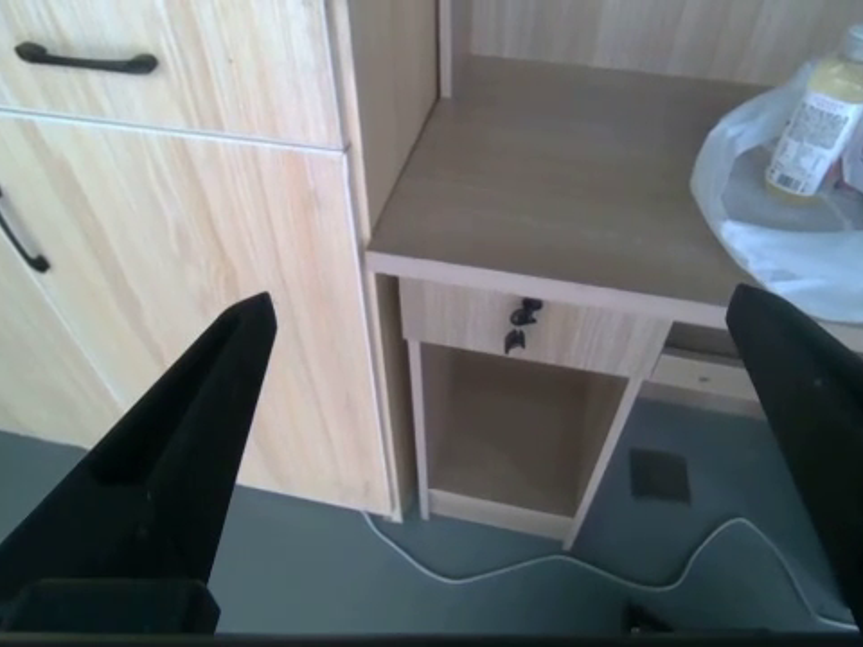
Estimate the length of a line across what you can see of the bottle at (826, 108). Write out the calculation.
True size ≈ 5.6 cm
Edge pixels: (803, 97), (856, 123)
Size in the image = sqrt((856 - 803)^2 + (123 - 97)^2) = 59 px
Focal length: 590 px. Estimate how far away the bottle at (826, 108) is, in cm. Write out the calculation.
Distance from the camera = focal length * true size / size in the image = 590 * 5.6 / 59 = 56.0 cm
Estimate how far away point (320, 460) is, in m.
0.940
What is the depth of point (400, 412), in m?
0.870
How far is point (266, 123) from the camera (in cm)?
51.7
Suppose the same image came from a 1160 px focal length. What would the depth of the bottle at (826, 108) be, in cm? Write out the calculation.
Distance from the camera = focal length * true size / size in the image = 1160 * 5.6 / 59 = 110.1 cm
